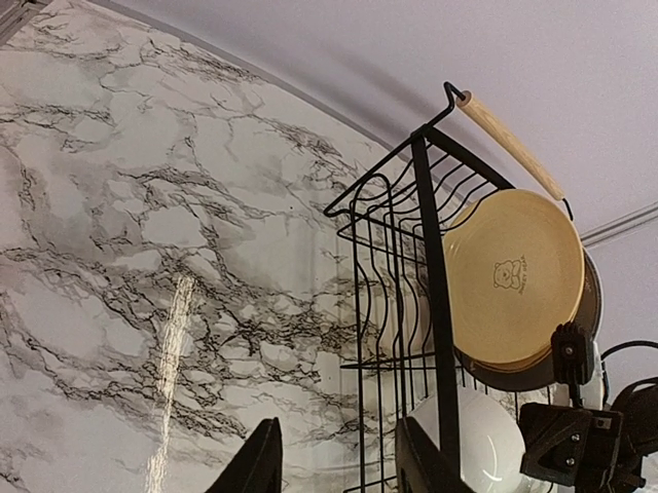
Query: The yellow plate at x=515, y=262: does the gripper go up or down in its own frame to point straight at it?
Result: Down
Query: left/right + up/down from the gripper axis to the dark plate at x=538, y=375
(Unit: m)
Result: 0.228 meters to the right, 0.174 meters down
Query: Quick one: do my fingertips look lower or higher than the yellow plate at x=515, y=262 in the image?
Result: Lower
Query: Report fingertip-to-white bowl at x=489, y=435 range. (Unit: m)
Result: Around 0.176 meters
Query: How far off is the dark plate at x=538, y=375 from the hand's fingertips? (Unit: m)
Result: Around 0.342 meters
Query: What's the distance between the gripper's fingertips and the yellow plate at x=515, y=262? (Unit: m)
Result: Around 0.337 meters
